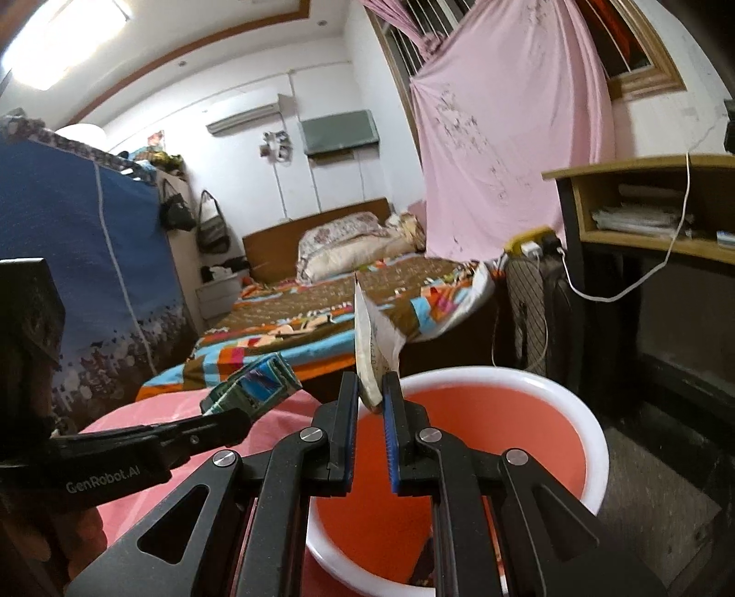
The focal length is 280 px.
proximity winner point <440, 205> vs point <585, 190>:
Point <585, 190>
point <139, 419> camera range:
28 cm
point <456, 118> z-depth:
121 cm
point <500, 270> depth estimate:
76 cm
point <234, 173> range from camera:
236 cm
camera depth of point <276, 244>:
250 cm
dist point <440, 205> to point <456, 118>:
57 cm
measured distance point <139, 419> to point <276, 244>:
239 cm
